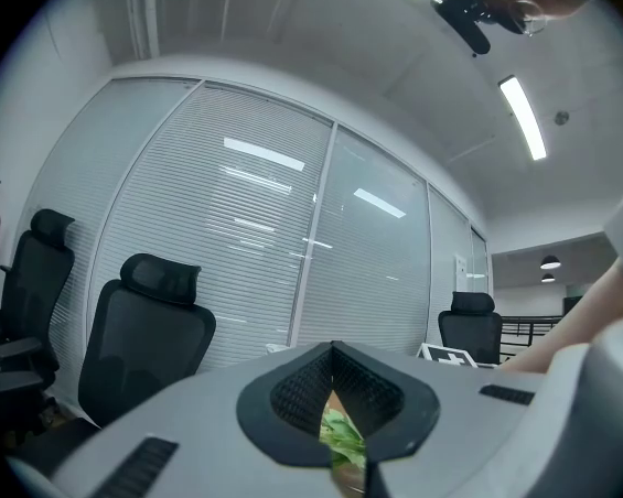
Estimate the camera's range to the surface at column 403, row 136. (Unit: millimeters) A rough figure will do.
Answer: 1464mm.
how far apart the surface at column 460, row 231 and the surface at column 180, row 209
(Unit: millimeters) A rough figure will do.
Answer: 2518mm.
Taking depth into account, what's the distance between the surface at column 403, row 136 and the surface at column 205, row 292 in millimeters? A rough figure will do.
Answer: 2183mm.
Estimate the camera's range to the surface at column 205, row 292. (Unit: millimeters) A rough figure will do.
Answer: 665mm.
The surface at column 180, row 209 is how far from the camera in millimeters? A rough figure will do.
Answer: 683mm.
What's the extra depth of the surface at column 460, row 231 beyond the surface at column 399, row 233 in millimeters? A rough figure will do.
Answer: 416mm.
Depth reading at the surface at column 236, row 242 in millimeters? A rough figure will do.
Answer: 753mm.
Compute the norm of the vector from the surface at column 236, row 242 to the surface at column 399, row 233. (Unit: millimeters) A rough figure will do.
Answer: 1063mm.
